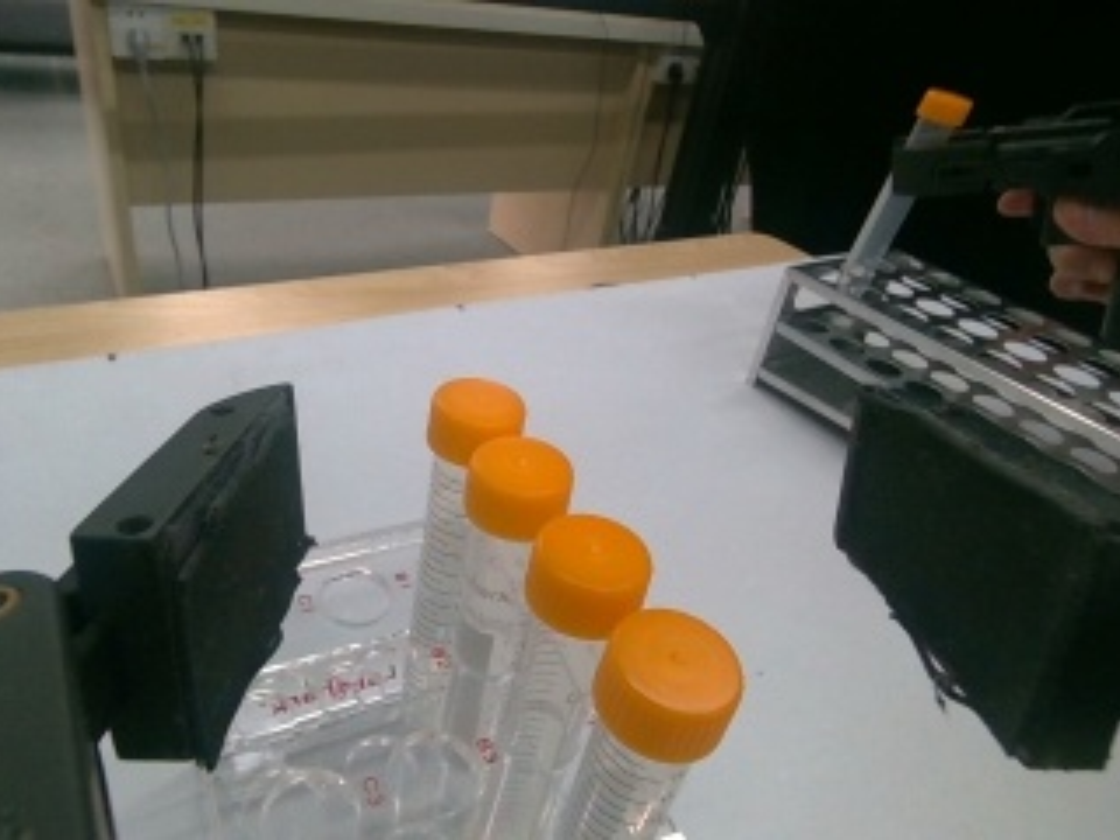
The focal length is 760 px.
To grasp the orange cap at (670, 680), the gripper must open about 1.9 centimetres.
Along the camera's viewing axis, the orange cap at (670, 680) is 11.0 centimetres out.
